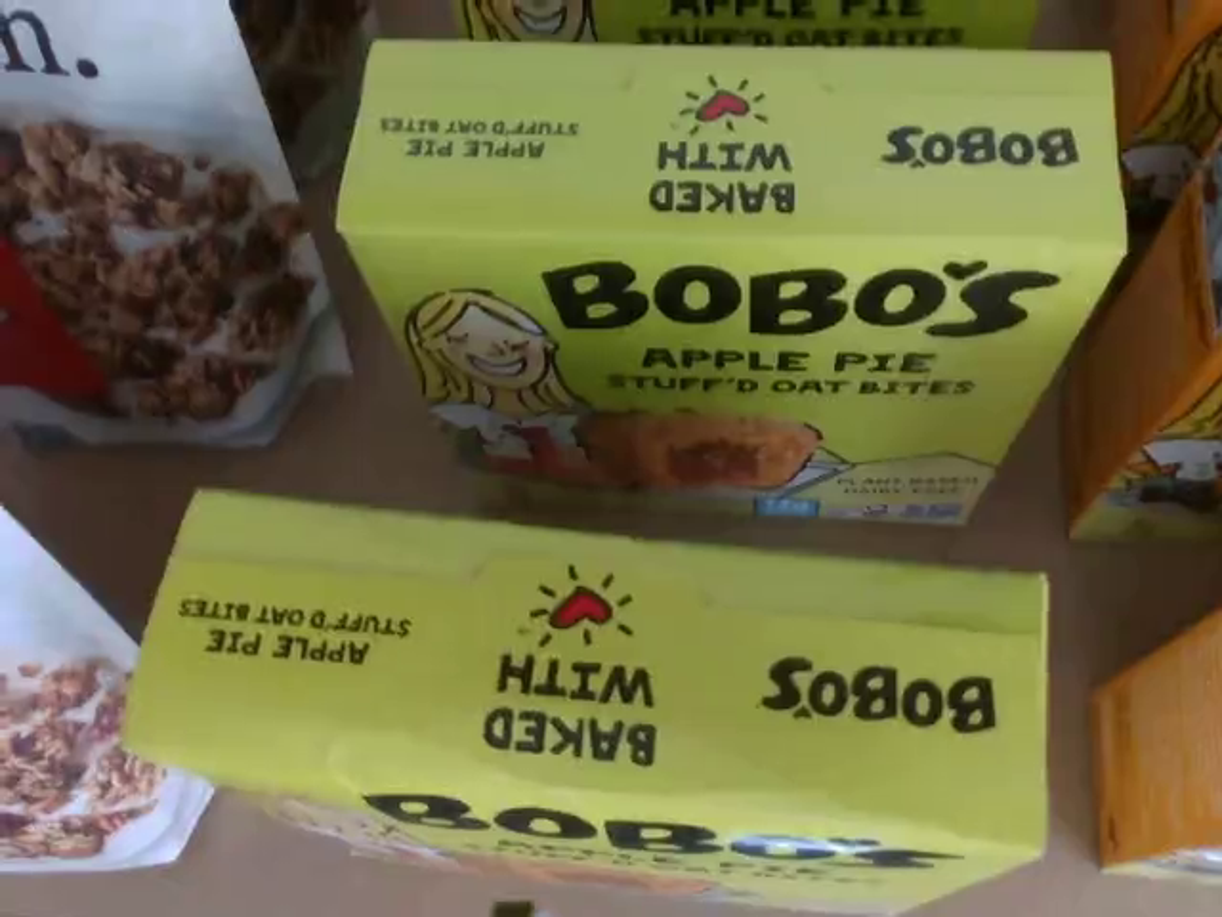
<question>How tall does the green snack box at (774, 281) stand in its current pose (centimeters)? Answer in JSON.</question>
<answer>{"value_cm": 14.9}</answer>
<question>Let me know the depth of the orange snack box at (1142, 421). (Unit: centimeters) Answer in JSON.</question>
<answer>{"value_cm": 29.4}</answer>
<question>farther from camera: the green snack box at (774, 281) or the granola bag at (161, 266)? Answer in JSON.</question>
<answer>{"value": "granola bag"}</answer>
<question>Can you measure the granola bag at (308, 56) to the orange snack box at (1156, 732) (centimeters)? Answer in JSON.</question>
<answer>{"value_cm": 32.9}</answer>
